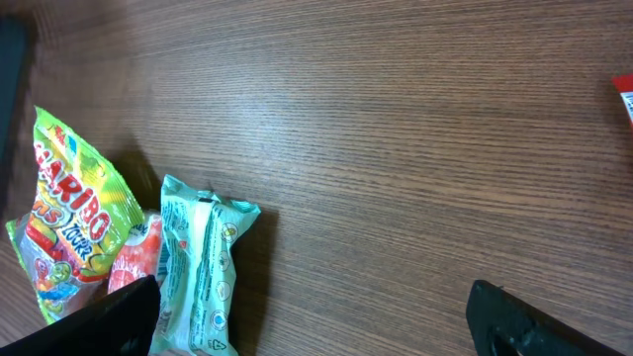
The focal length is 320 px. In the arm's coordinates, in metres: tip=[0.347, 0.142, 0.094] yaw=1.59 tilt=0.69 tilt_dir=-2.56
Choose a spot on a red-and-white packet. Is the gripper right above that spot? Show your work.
Red-and-white packet: at (623, 82)
Going straight down, the gripper lands at: (385, 258)
Error right in the image ≈ 0.116 m
Error up in the image ≈ 0.087 m
Image right, in the arm's axes = (cos(yaw), sin(yaw)) = (cos(1.59), sin(1.59)) = (-0.019, 1.000)
Image up, in the arm's axes = (-sin(yaw), cos(yaw)) = (-1.000, -0.019)
Move = error right × image right + error up × image up = 0.116 × (-0.019, 1.000) + 0.087 × (-1.000, -0.019) = (-0.089, 0.114) m
New position = tip + move = (0.347, 0.142) + (-0.089, 0.114) = (0.258, 0.256) m
Distance to move = √((-0.089)² + 0.114²) = 0.145 m
Lined up (within 0.02 m)? 0.145 ≥ 0.02, so no
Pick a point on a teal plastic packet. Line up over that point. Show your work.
Teal plastic packet: at (208, 221)
Going straight down, the gripper lands at: (385, 258)
Error right in the image ≈ -0.109 m
Error up in the image ≈ 0.022 m
Image right, in the arm's axes = (cos(yaw), sin(yaw)) = (cos(1.59), sin(1.59)) = (-0.019, 1.000)
Image up, in the arm's axes = (-sin(yaw), cos(yaw)) = (-1.000, -0.019)
Move = error right × image right + error up × image up = -0.109 × (-0.019, 1.000) + 0.022 × (-1.000, -0.019) = (-0.020, -0.109) m
New position = tip + move = (0.347, 0.142) + (-0.020, -0.109) = (0.327, 0.033) m
Distance to move = √((-0.020)² + (-0.109)²) = 0.111 m
Lined up already (within 0.02 m)? 0.111 ≥ 0.02, so no
